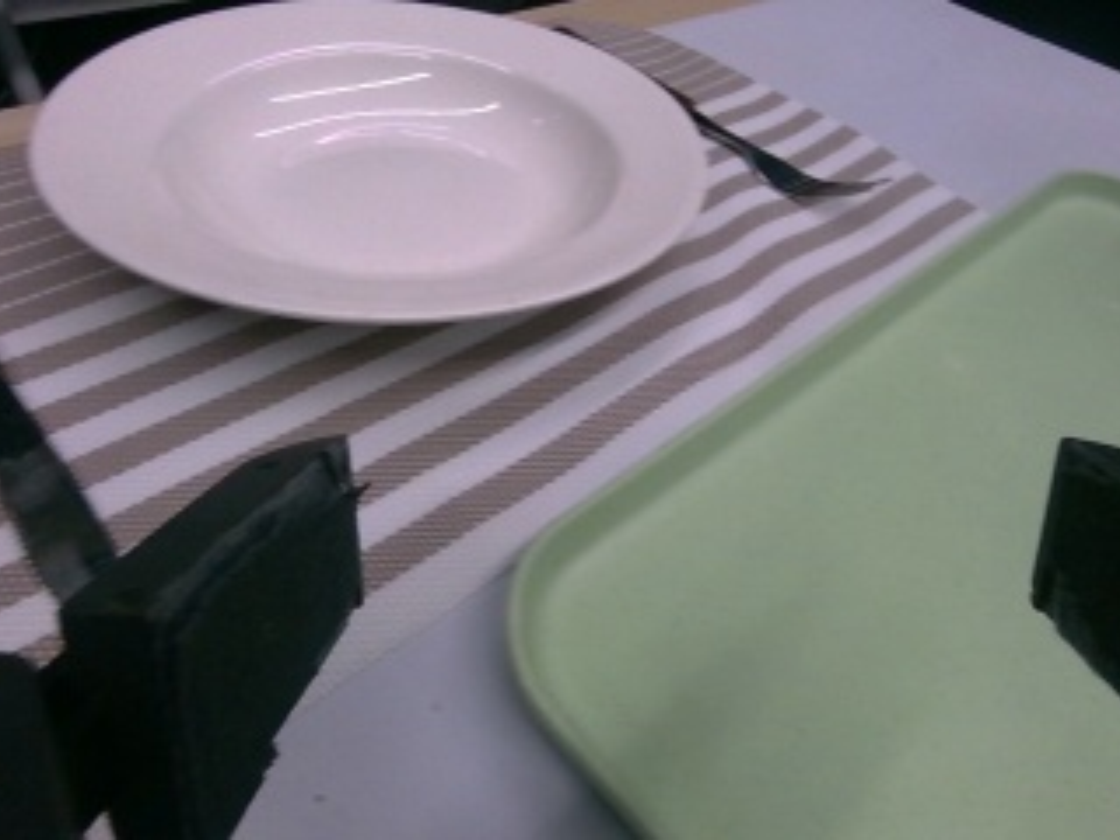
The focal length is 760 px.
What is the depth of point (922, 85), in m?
0.437
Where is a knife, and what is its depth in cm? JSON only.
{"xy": [64, 540], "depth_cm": 17.7}
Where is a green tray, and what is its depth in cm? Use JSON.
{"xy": [796, 673], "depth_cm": 18.1}
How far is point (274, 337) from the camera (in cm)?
23.0
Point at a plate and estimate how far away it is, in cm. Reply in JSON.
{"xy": [379, 162], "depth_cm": 29.3}
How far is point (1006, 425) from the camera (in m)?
0.251
